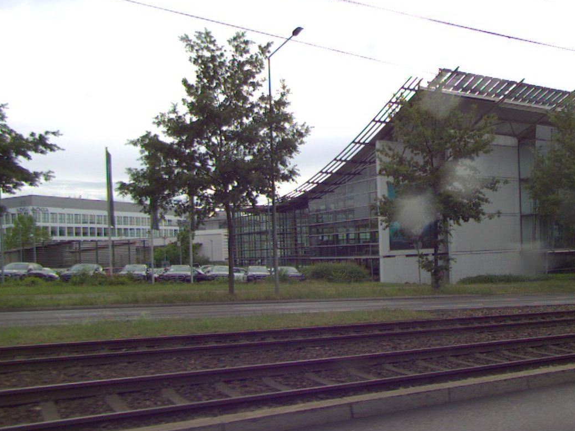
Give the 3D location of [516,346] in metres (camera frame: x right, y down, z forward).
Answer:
(4.06, 2.24, 9.46)

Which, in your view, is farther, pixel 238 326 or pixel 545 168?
pixel 545 168

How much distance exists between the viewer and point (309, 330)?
1160 centimetres

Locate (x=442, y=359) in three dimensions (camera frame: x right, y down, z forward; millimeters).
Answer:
(2408, 2144, 8275)

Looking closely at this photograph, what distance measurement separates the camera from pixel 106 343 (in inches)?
383

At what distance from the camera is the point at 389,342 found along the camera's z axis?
9.67 m

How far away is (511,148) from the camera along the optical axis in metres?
56.9

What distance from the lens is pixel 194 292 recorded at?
81.9ft

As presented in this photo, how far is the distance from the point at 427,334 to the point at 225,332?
13.2 feet

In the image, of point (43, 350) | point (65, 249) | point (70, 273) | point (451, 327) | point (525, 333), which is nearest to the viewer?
point (43, 350)

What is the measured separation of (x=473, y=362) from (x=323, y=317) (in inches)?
213

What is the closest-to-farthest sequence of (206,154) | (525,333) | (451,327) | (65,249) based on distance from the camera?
(525,333) → (451,327) → (206,154) → (65,249)

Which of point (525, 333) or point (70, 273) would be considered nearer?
point (525, 333)

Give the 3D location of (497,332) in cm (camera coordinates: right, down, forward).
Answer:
(437, 234, 1108)

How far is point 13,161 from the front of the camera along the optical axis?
21838 mm

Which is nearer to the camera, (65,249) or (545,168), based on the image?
(545,168)

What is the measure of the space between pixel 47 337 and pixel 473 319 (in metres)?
9.96

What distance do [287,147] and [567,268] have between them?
34.6 meters

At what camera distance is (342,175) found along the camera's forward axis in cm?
5798

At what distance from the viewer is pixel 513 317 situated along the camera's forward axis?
1456 cm

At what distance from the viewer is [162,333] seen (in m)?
10.2

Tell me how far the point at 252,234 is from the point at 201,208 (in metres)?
49.7

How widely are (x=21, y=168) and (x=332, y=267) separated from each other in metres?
25.5
